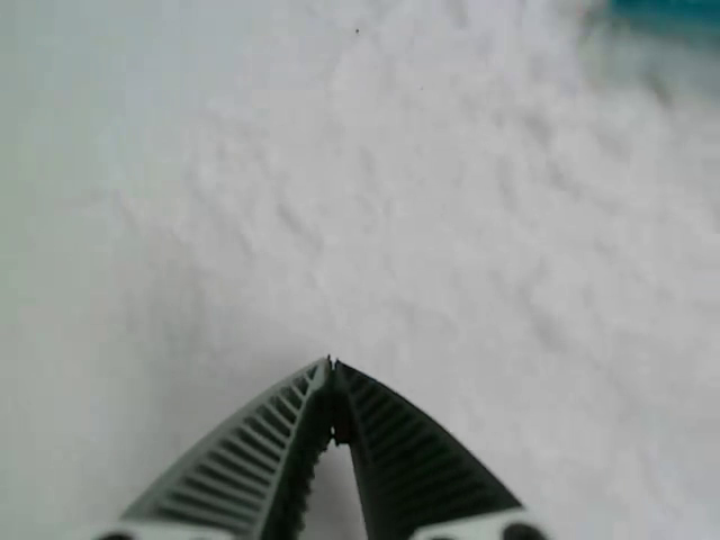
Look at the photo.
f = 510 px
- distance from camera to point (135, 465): 6.8 inches
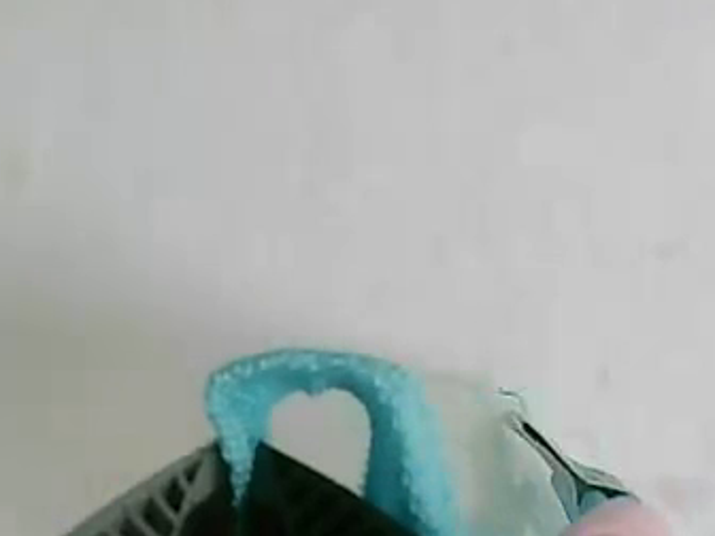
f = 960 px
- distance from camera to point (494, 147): 11.4 inches
